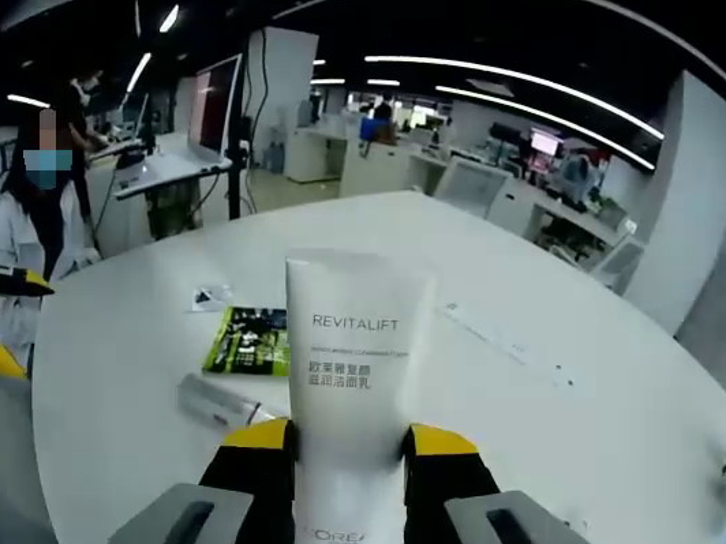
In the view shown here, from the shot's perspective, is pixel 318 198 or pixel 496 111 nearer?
pixel 318 198

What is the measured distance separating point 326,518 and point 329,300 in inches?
3.55

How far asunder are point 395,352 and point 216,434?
218mm

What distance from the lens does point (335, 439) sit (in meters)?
0.091

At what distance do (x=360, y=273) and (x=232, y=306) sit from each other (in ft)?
1.058

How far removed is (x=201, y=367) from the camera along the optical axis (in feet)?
0.881

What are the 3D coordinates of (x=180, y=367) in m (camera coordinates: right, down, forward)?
(-0.202, 0.104, 0.261)

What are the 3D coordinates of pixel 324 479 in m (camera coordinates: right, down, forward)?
(-0.014, 0.079, 0.089)

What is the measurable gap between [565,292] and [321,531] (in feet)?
2.370

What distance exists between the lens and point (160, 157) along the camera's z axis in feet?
2.001

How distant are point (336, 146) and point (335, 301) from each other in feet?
13.147

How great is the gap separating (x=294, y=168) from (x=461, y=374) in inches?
149.76

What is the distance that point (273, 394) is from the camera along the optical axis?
10.30 inches

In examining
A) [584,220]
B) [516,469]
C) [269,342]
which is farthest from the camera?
[584,220]

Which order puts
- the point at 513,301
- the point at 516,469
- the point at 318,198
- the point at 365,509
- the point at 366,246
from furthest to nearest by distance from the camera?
the point at 318,198
the point at 366,246
the point at 513,301
the point at 516,469
the point at 365,509

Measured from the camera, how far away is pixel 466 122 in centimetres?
529.1

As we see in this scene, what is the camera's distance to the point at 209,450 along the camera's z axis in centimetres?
19.2

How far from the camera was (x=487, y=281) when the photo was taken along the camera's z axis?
548 millimetres

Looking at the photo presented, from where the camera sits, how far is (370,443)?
93 mm

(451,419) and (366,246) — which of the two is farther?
(366,246)

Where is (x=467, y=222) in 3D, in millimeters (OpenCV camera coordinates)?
(333, -159, 873)

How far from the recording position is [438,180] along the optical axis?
260.1 centimetres

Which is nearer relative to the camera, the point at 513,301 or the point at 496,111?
the point at 513,301
